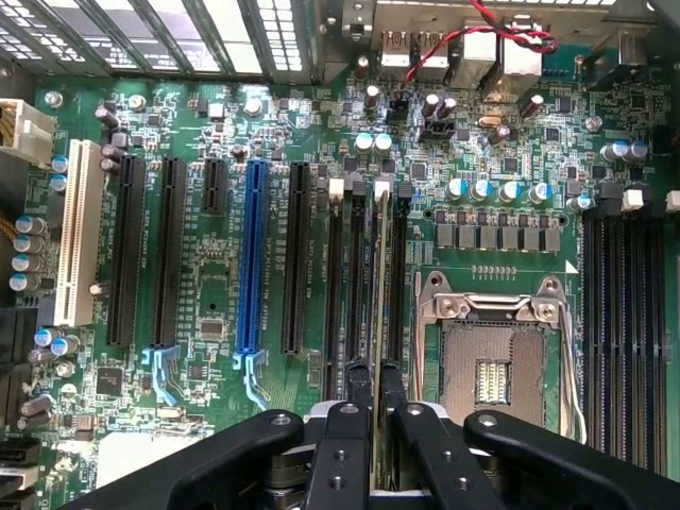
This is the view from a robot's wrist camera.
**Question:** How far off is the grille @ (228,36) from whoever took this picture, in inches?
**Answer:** roughly 6.9 in

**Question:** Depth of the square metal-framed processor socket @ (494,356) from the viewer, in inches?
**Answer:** roughly 7.8 in

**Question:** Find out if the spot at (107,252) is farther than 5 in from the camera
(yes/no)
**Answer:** yes

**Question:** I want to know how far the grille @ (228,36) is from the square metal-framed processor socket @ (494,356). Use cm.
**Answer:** roughly 18.6 cm

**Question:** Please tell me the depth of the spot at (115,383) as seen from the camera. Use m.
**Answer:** roughly 0.197 m

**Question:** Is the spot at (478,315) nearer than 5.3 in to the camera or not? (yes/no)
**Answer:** no

